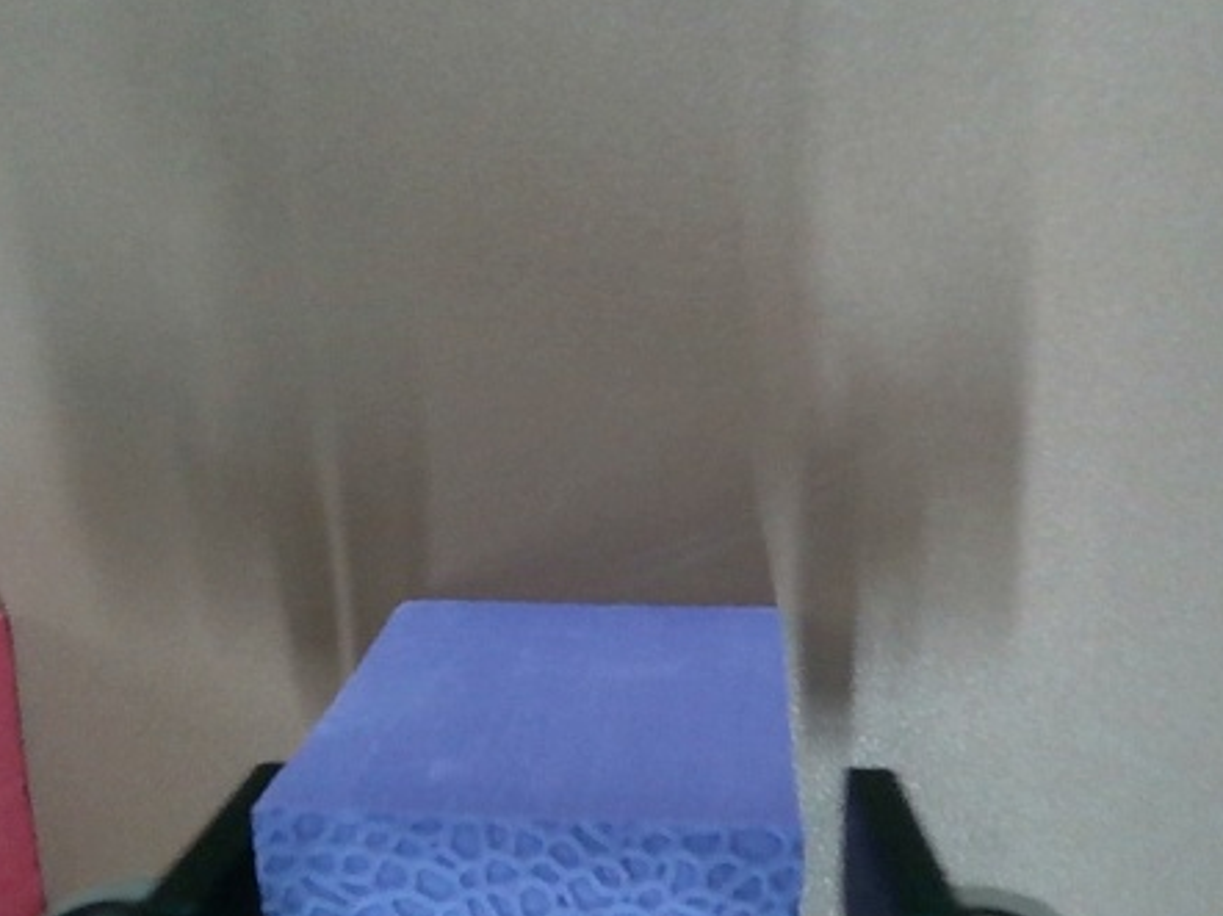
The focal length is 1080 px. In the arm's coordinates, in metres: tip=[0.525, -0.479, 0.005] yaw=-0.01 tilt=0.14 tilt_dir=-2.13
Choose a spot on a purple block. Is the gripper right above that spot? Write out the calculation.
Purple block: at (538, 873)
Spot straight below the gripper: (575, 843)
Gap right in the image ≈ 0.003 m
Gap up in the image ≈ 0.026 m (measured parallel to the ground, though from here the point appears below the landing spot)
Image right, in the arm's axes = (cos(yaw), sin(yaw)) = (cos(-0.01), sin(-0.01)) = (1.000, -0.010)
Image up, in the arm's axes = (-sin(yaw), cos(yaw)) = (0.010, 1.000)
Move = gap right * image right + gap up * image up = 0.003 * (1.000, -0.010) + 0.026 * (0.010, 1.000) = (0.003, 0.026) m
Goal = tip + move = (0.525, -0.479) + (0.003, 0.026) = (0.528, -0.453) m
Distance to move = sqrt(0.003^2 + 0.026^2) = 0.026 m
Lined up (within 0.02 m)? 0.026 >= 0.02, so no
